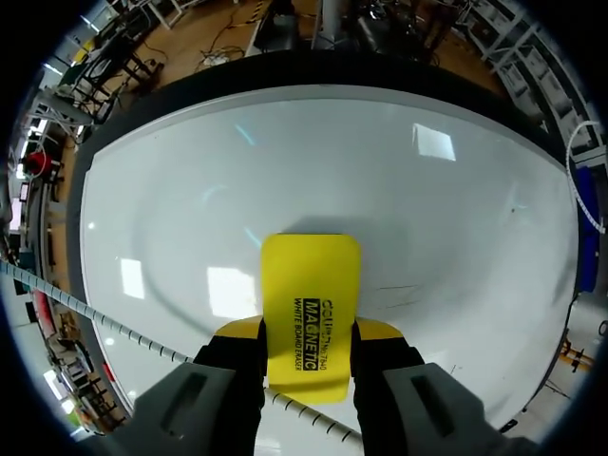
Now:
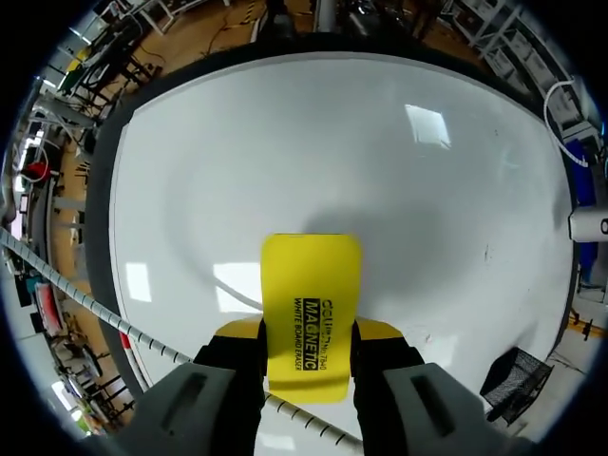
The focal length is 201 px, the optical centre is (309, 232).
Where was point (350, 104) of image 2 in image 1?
[297, 195]
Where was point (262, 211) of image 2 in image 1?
[195, 327]
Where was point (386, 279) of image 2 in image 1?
hidden
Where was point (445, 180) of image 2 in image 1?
[419, 307]
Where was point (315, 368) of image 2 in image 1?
moved
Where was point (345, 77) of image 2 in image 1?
[300, 138]
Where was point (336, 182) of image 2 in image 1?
hidden
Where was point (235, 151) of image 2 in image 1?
[164, 253]
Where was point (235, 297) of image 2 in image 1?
hidden
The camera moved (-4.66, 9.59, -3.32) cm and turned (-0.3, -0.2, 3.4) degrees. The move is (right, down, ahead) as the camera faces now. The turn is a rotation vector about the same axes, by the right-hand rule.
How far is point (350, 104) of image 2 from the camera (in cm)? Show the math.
In image 1: (297, 195)
Lens distortion: too large to triangulate
Depth ≈ 15.8 cm
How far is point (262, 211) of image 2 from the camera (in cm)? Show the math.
In image 1: (195, 327)
Lens distortion: too large to triangulate
Depth ≈ 15.9 cm
